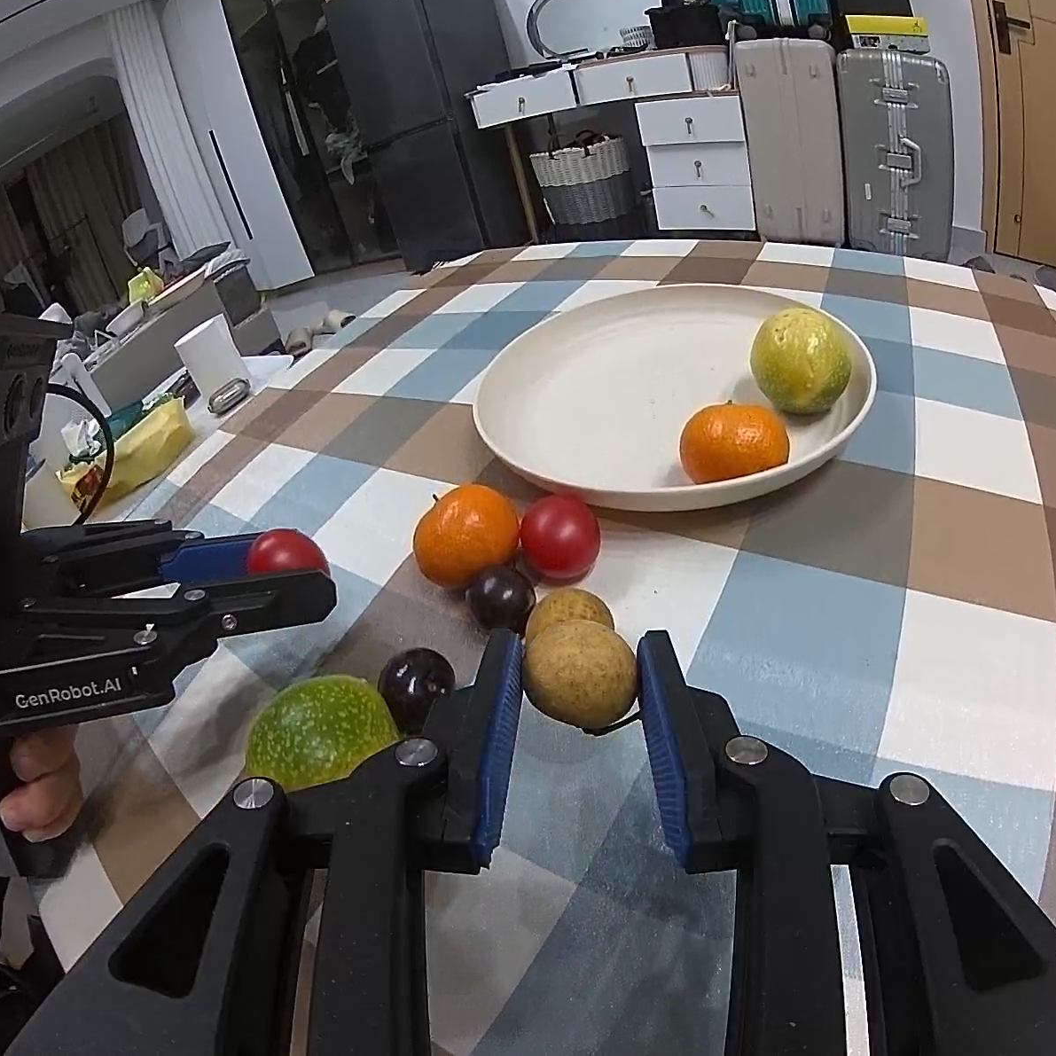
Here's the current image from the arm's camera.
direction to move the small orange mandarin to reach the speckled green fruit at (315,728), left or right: left
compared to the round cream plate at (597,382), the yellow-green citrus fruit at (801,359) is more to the right in this shot.
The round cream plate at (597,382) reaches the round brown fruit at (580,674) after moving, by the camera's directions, 0.4 in left, 4.1 in down and 7.5 in back.
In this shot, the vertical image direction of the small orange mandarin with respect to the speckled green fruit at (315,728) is up.
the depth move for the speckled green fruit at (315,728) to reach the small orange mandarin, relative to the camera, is farther
